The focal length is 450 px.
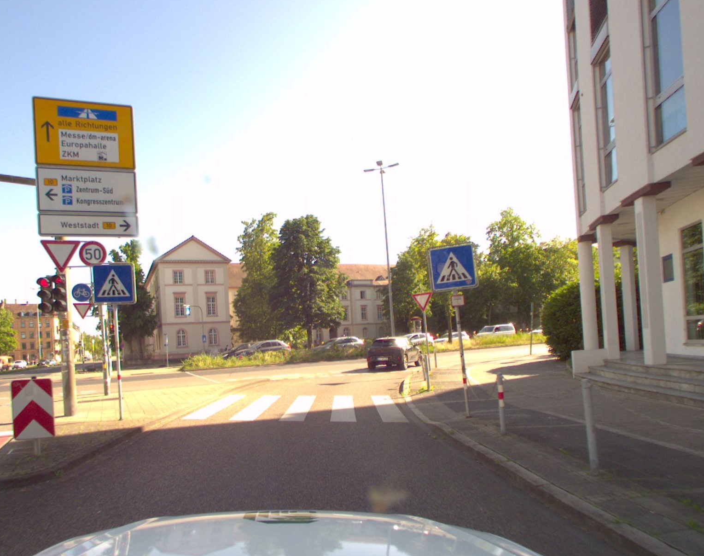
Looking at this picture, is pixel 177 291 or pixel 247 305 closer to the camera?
pixel 177 291

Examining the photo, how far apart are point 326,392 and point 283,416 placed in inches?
165

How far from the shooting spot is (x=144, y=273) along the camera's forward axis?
52769mm

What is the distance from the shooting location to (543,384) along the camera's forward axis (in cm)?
1219

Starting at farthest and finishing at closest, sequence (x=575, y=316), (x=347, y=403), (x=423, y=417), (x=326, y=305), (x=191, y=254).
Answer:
(x=191, y=254)
(x=326, y=305)
(x=575, y=316)
(x=347, y=403)
(x=423, y=417)

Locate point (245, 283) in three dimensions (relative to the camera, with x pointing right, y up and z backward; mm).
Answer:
(-17379, -772, -69831)

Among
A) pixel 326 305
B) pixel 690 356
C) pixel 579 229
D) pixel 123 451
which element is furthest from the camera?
pixel 326 305

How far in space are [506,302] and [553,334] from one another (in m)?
63.1

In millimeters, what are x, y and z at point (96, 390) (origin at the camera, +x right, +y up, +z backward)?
(-9459, -4037, -14830)

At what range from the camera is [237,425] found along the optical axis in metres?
7.82

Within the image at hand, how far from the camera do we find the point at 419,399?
11.3 meters

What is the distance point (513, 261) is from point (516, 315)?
15.4m

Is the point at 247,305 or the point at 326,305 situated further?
the point at 247,305

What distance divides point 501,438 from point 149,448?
16.3 ft

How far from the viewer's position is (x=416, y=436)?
23.4 feet

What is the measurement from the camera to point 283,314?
168 ft

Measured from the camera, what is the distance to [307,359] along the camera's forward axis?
1140 inches

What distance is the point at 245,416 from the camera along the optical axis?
8.78 m

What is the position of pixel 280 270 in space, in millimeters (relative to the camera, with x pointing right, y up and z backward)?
(-9277, 1006, -55534)

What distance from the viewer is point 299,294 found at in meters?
51.5

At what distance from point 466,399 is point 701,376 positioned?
4.06 m

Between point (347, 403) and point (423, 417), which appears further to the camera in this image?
point (347, 403)

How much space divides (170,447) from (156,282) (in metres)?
57.2
